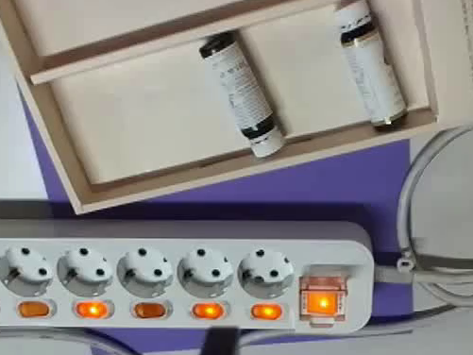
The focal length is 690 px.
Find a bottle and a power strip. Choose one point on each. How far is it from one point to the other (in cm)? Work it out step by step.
Bottle: pixel (222, 54), depth ~ 42.9 cm
Power strip: pixel (20, 273), depth ~ 50.1 cm
Offset across the image ~ 20.5 cm
Depth offset = 50.1 - 42.9 = 7.2 cm
Total distance = sqrt(offset across the image**2 + depth offset**2) = sqrt(20.5**2 + 7.2**2) = 21.7 cm
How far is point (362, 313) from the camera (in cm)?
49.5
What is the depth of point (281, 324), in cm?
50.3
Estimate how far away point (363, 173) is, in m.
0.487
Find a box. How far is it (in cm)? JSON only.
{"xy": [109, 4], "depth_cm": 43.5}
